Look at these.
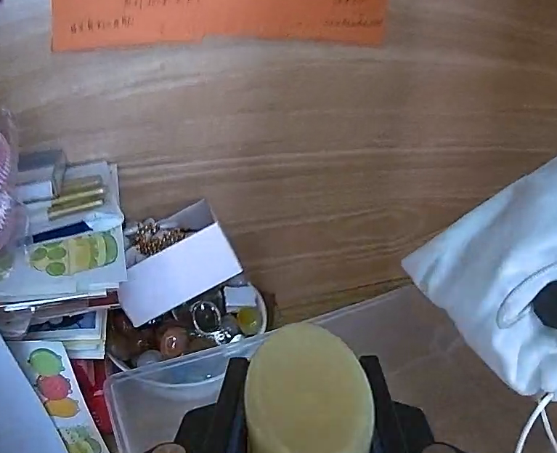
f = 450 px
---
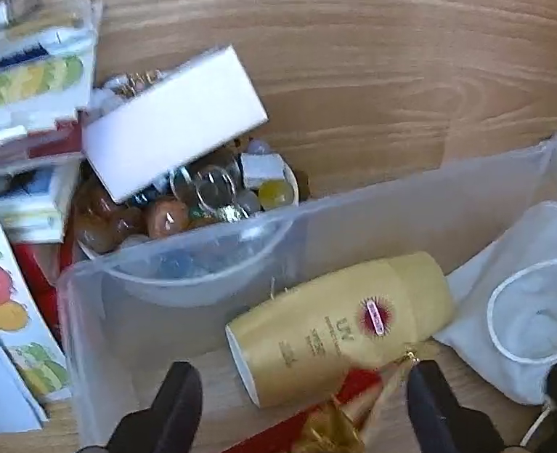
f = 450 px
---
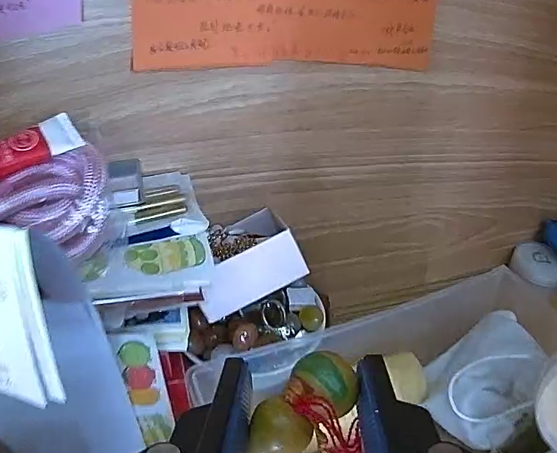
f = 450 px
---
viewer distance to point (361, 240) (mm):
379
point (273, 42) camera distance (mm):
273
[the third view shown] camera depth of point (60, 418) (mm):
216
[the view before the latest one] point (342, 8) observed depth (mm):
226
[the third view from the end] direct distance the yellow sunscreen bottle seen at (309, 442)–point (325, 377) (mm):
15
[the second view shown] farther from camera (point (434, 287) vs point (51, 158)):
point (434, 287)
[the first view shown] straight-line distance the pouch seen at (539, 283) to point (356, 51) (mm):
200
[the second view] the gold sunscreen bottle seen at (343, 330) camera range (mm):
180
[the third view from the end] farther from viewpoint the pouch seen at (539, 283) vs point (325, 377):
pouch seen at (539, 283)
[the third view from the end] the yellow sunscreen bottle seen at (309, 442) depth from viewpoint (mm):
70
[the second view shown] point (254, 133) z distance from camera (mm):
263
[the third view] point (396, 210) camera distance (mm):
374
